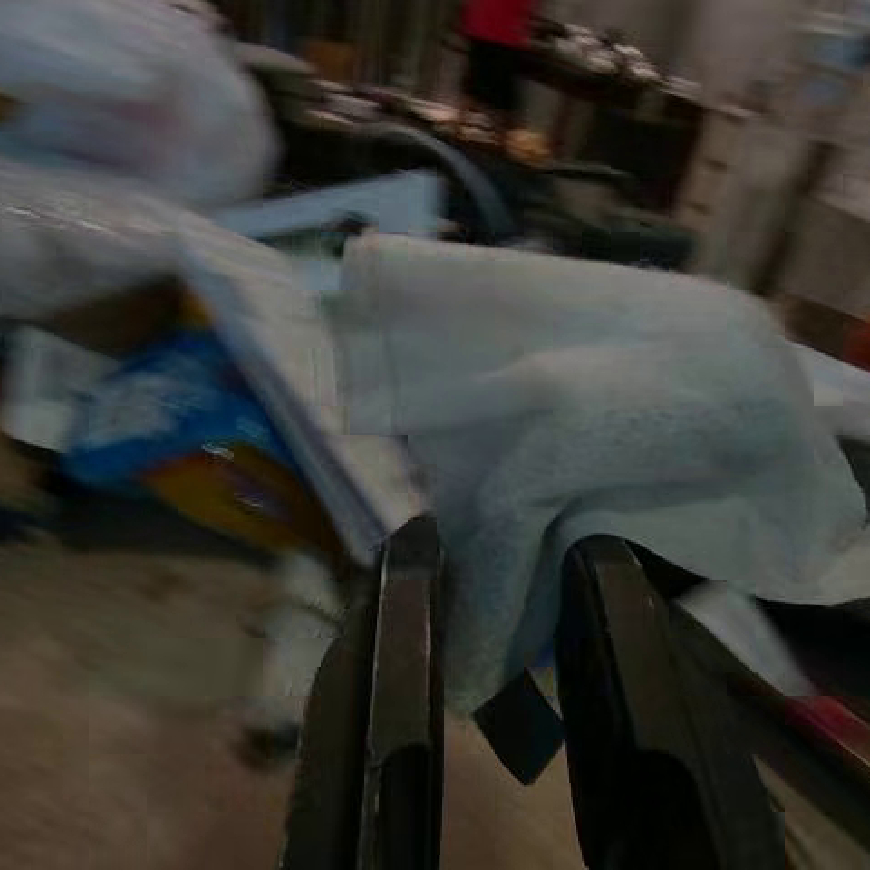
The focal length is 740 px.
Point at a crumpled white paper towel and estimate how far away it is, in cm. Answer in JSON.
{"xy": [582, 390], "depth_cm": 9.8}
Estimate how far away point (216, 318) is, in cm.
24.8
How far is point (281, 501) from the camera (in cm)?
23.4
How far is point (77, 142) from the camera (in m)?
0.282
